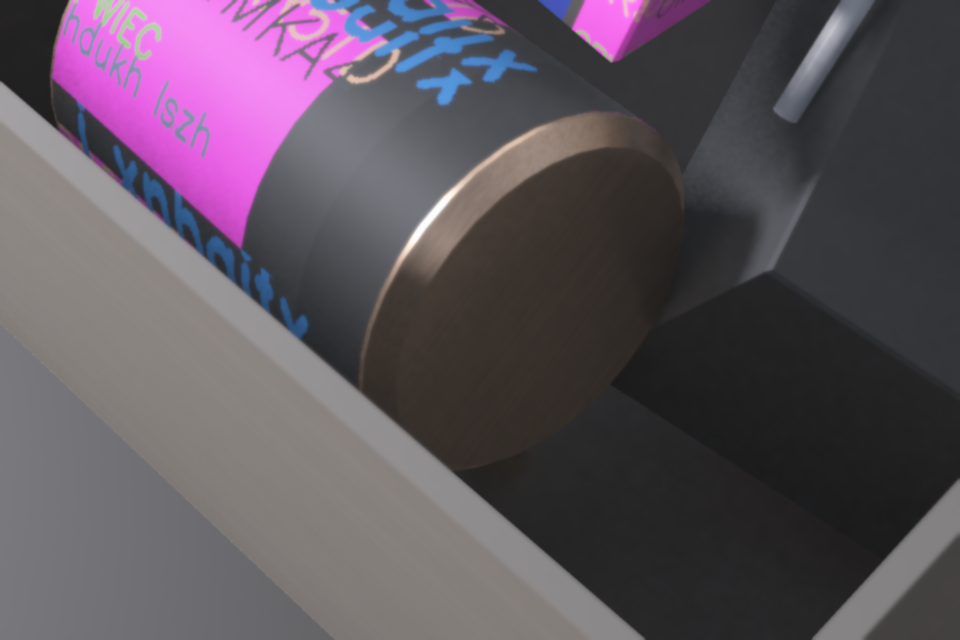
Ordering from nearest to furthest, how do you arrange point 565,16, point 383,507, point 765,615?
point 383,507, point 565,16, point 765,615

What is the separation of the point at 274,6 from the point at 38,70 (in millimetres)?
191

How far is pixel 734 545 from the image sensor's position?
1.610ft

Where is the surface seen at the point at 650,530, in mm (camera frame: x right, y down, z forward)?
(41, 50, 496)

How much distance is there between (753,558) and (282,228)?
0.587 ft

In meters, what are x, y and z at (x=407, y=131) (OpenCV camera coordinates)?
(-0.012, -0.031, 0.348)

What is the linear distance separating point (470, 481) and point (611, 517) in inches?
1.41

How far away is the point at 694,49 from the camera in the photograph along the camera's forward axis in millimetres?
557

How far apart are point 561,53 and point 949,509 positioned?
1.050ft

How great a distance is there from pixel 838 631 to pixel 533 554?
0.04 m

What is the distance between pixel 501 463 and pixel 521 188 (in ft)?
0.58

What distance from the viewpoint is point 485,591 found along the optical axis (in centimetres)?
29.0

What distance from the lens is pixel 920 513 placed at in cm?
40.6

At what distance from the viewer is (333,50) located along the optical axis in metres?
0.36

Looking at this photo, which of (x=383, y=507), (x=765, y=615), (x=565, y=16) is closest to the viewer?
(x=383, y=507)

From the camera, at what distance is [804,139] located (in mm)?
371

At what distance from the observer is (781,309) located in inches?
14.02

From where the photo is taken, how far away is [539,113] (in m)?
0.35

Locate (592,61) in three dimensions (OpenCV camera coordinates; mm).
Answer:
(30, -69, 560)

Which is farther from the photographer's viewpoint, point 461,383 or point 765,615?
point 765,615

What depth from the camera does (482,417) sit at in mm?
372

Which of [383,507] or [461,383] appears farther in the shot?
[461,383]
